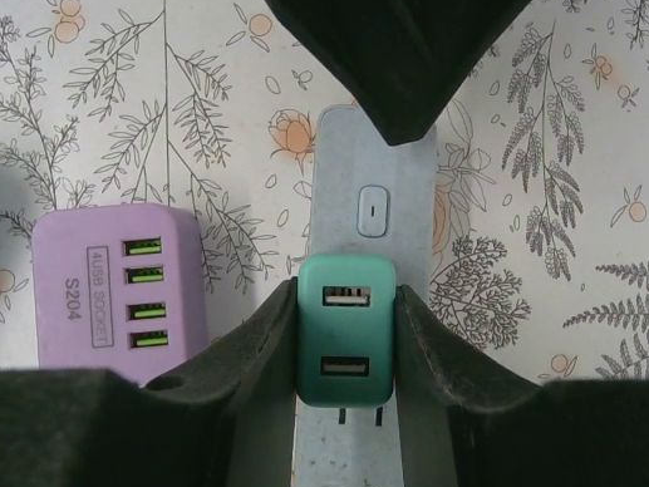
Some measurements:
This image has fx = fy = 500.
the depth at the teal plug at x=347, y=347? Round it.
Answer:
Around 13 cm
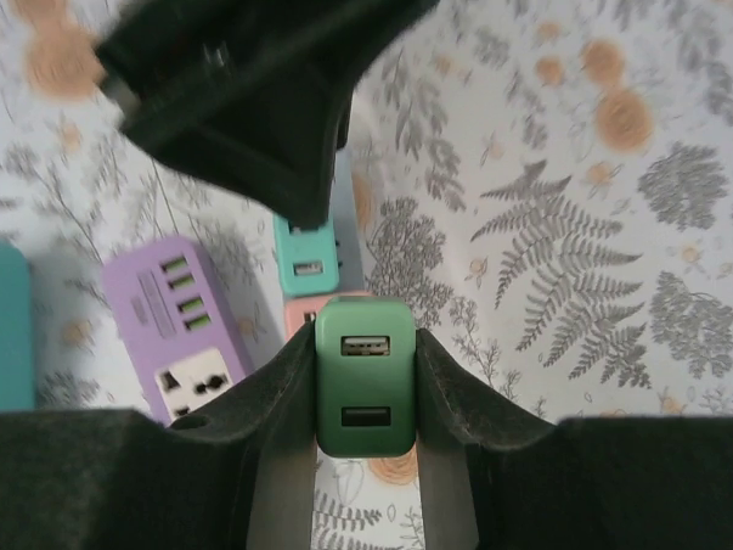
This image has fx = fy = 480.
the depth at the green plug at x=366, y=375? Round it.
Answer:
Around 12 cm
